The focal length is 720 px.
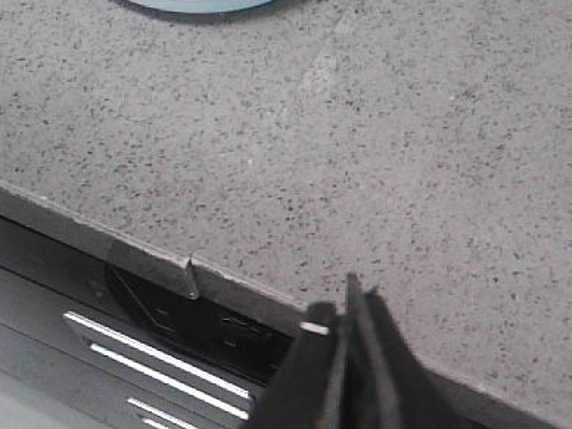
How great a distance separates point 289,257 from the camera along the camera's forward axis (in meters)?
0.326

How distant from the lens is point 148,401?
0.789m

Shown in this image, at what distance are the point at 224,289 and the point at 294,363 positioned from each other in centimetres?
24.3

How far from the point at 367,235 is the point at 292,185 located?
0.044 m

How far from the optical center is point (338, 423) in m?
0.083

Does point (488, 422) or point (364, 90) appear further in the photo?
point (364, 90)

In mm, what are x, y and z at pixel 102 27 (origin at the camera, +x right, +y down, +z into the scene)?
(-99, -102, 395)

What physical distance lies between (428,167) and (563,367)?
4.28 inches

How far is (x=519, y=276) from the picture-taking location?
0.320 metres

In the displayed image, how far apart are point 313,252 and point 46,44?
186 mm

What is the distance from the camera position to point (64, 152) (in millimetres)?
355

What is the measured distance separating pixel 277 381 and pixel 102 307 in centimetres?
45.5

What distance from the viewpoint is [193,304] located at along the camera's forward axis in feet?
1.403

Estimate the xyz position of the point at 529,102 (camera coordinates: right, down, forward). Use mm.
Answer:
(127, -58, 367)

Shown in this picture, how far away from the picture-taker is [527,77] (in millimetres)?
375

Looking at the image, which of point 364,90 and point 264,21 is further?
point 264,21

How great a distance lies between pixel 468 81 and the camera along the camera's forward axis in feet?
1.228

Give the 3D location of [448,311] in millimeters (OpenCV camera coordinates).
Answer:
(70, 42, 312)

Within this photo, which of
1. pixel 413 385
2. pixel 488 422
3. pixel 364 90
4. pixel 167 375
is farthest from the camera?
pixel 167 375

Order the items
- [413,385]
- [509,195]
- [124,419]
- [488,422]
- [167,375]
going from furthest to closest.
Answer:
[124,419]
[167,375]
[509,195]
[488,422]
[413,385]

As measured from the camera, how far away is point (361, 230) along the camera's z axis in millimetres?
332

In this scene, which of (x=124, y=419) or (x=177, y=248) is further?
(x=124, y=419)

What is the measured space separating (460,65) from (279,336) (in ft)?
0.586
